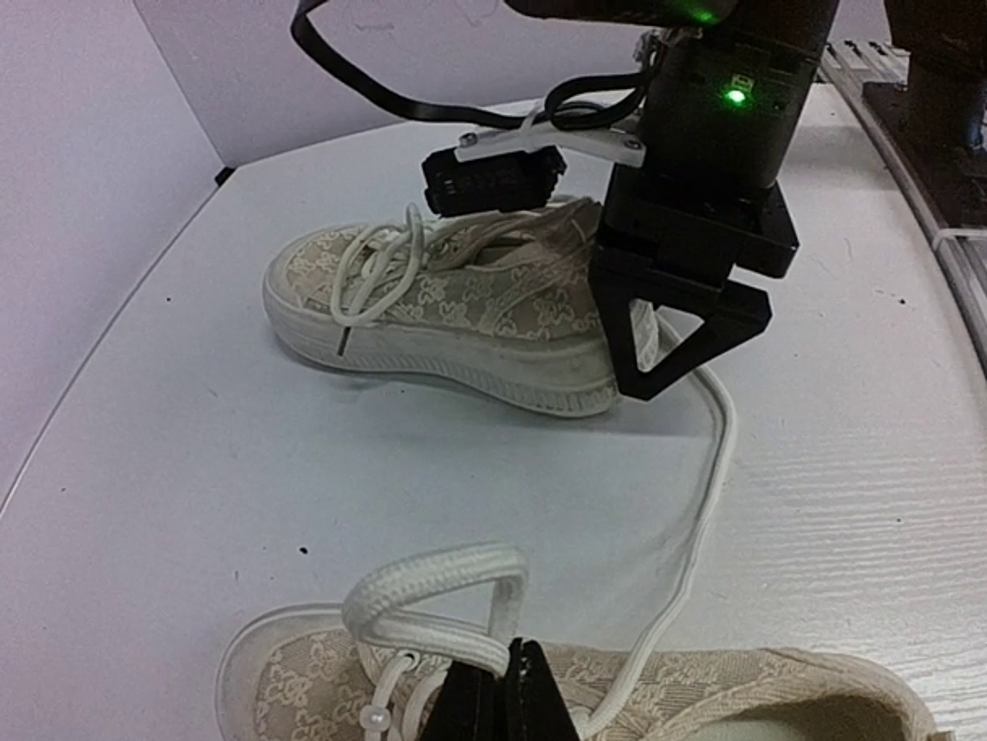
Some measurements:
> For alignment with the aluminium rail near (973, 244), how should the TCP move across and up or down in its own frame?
0.277 metres right; 0.057 metres up
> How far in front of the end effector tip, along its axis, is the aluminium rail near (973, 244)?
around 0.189 metres
